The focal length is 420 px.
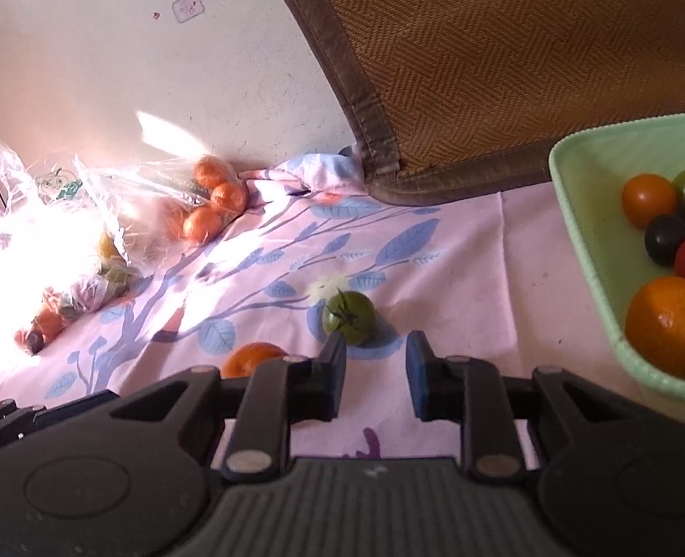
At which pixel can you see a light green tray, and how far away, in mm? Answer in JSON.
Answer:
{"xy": [579, 174], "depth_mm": 192}

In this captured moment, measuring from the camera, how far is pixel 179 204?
393 mm

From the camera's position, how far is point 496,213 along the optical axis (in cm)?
24.8

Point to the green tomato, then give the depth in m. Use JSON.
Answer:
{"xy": [350, 317], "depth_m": 0.206}

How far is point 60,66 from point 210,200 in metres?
0.28

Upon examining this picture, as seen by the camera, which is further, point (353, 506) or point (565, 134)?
point (565, 134)

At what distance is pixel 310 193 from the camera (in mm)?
400

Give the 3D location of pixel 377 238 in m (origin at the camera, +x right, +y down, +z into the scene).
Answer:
(0.024, -0.027, 0.287)

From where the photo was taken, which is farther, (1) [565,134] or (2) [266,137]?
(2) [266,137]

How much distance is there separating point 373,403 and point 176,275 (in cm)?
24.4

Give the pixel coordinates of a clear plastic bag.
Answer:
(72, 230)

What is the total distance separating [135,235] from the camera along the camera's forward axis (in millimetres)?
357

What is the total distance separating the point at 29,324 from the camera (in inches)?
14.38

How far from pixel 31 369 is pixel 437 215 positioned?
0.41 meters

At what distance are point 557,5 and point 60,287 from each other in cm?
53.7

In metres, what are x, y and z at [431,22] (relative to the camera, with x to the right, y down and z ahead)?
(0.069, -0.203, 0.286)

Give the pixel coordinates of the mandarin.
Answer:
[251,359]

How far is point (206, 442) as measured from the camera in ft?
0.26

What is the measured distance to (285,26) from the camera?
12.86 inches

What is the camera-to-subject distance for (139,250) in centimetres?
35.3

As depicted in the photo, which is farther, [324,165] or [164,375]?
[324,165]

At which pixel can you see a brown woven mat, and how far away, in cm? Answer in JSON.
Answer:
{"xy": [495, 21], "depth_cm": 26.9}
